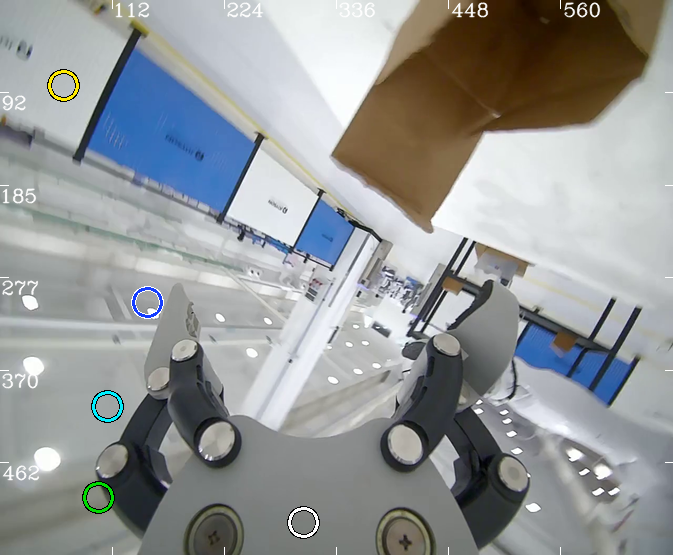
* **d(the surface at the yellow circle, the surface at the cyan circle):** 3.3 m
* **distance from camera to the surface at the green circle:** 2.3 m
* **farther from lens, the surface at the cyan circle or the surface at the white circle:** the surface at the cyan circle
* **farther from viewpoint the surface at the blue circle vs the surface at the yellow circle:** the surface at the blue circle
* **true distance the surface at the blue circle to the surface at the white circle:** 4.6 m
